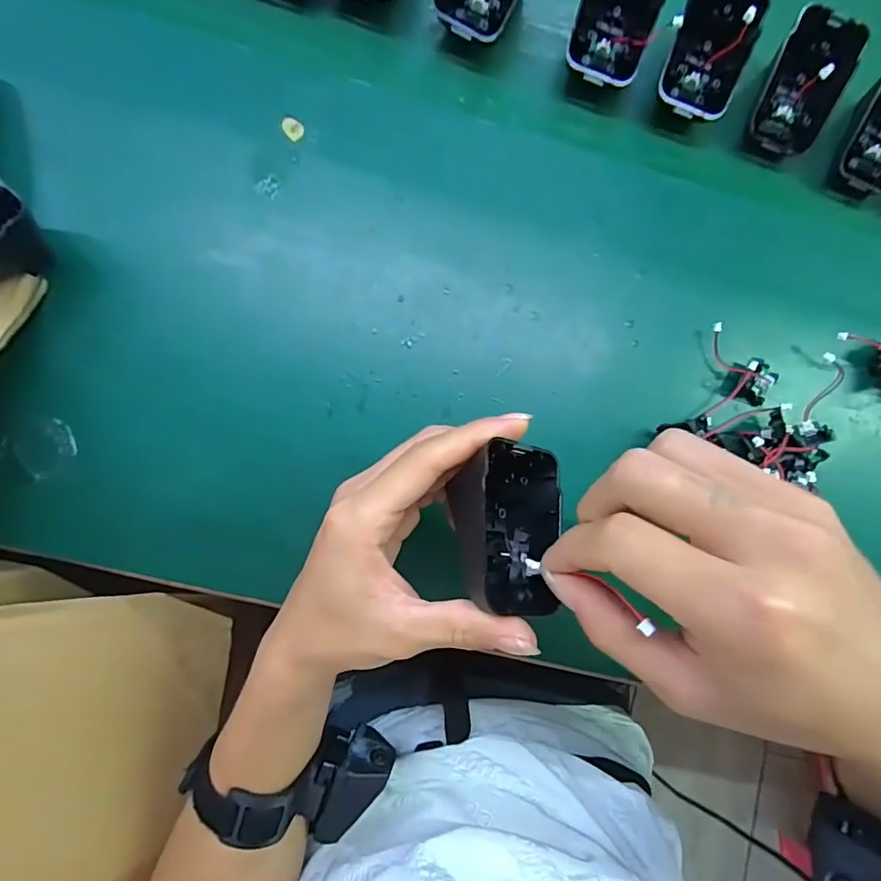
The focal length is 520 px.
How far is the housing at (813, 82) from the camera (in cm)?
31.2
